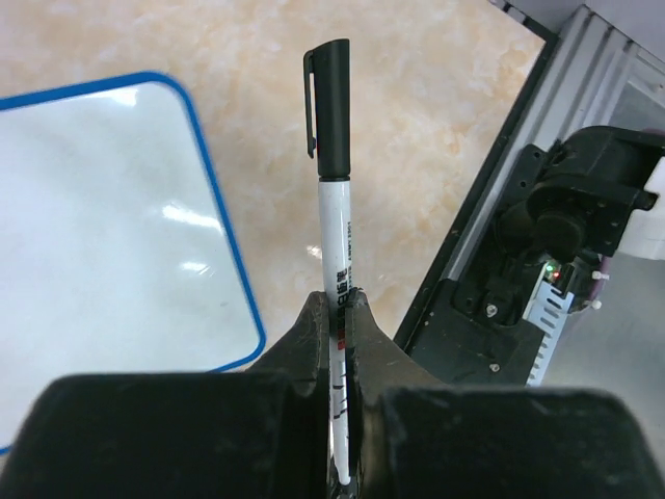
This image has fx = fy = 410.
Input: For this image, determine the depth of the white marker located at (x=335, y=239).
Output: around 129 millimetres
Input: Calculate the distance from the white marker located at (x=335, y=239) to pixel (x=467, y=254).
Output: around 297 millimetres
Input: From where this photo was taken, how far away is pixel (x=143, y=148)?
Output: around 234 millimetres
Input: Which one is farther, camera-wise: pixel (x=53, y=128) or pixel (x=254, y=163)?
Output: pixel (x=254, y=163)
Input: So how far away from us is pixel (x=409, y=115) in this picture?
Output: around 416 millimetres
